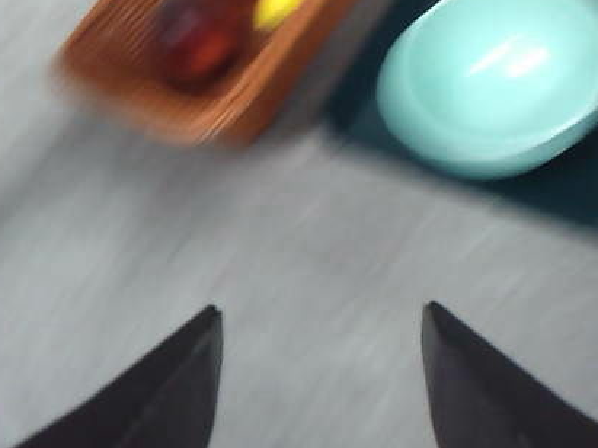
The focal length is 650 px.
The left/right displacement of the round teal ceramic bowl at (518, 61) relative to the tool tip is 123 millimetres to the right.
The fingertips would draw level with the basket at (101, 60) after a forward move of 408 millimetres.
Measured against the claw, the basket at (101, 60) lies left.
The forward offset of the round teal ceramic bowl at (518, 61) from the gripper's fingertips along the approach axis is 297 millimetres.
